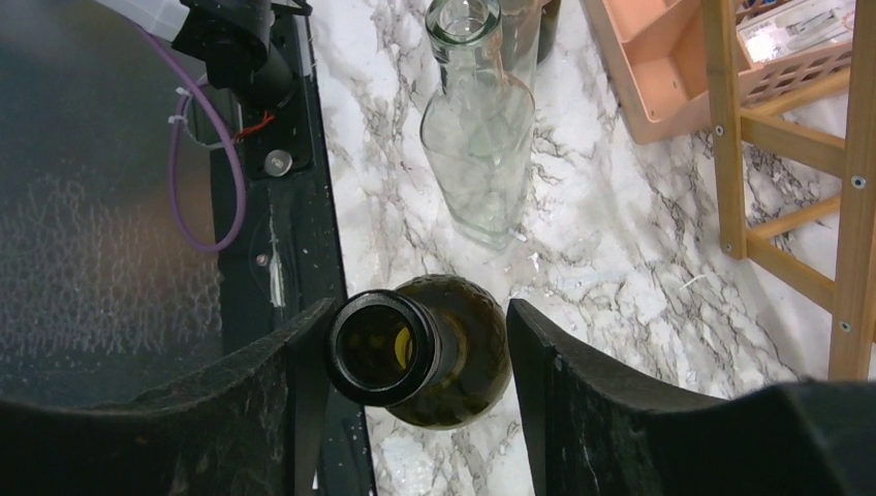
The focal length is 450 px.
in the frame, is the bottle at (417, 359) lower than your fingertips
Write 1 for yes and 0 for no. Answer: 1.
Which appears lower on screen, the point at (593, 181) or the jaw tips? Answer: The jaw tips.
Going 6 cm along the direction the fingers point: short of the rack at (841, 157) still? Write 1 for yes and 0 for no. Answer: 1
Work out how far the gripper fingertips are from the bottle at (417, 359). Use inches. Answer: Approx. 1.5 in.
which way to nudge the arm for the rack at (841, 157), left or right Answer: Right.
